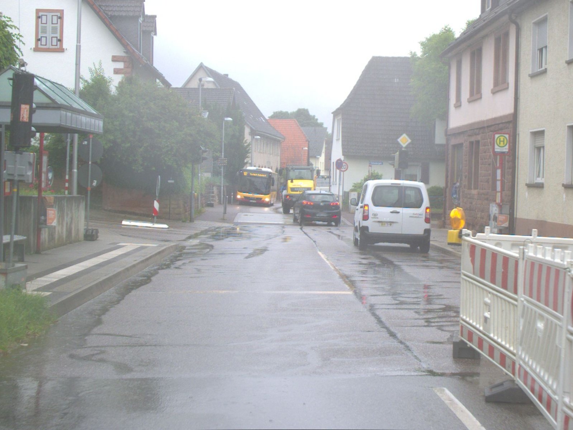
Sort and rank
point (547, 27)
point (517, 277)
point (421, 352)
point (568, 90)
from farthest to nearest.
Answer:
point (547, 27), point (568, 90), point (421, 352), point (517, 277)

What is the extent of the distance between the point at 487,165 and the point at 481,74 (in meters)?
3.34

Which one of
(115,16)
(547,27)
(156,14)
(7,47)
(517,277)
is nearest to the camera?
(517,277)

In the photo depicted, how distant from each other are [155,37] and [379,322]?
142 ft

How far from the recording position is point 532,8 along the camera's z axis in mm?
33089

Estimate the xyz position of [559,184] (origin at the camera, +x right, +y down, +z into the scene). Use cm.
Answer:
(673, -76, 3020)

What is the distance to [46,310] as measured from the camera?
44.5 feet

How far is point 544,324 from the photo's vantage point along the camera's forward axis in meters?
8.24

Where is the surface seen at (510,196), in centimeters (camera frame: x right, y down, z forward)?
(622, -51, 3408)

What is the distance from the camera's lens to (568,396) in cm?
667

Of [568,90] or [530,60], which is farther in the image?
[530,60]

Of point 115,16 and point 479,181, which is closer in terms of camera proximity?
point 479,181

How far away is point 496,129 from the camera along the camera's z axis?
1535 inches

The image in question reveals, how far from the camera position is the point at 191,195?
1876 inches

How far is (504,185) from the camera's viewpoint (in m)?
37.8

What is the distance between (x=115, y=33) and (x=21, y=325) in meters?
37.7

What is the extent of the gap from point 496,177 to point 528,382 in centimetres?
3052

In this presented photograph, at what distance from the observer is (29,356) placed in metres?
12.2

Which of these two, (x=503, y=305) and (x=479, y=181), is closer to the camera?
(x=503, y=305)

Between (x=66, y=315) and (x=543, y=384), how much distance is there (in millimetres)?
7492

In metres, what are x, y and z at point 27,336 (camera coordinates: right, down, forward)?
(-2.56, 1.19, 12.19)

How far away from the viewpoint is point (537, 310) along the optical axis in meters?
8.69

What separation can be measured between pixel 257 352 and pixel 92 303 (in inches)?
201
